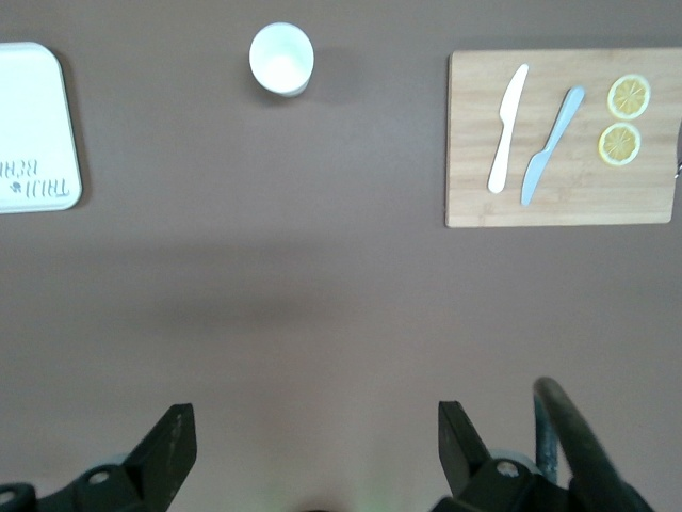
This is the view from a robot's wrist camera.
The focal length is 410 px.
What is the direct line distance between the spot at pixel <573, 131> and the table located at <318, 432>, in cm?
58.9
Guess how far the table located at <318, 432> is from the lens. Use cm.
65.9
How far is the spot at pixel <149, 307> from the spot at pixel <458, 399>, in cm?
49.9
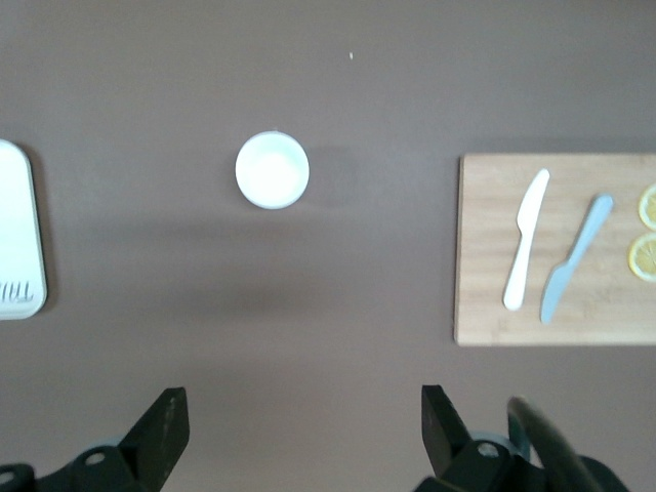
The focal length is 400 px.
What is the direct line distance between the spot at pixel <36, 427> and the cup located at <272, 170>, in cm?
47.2
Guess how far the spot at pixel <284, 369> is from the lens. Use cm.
51.6
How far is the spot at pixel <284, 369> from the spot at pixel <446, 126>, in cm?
36.8
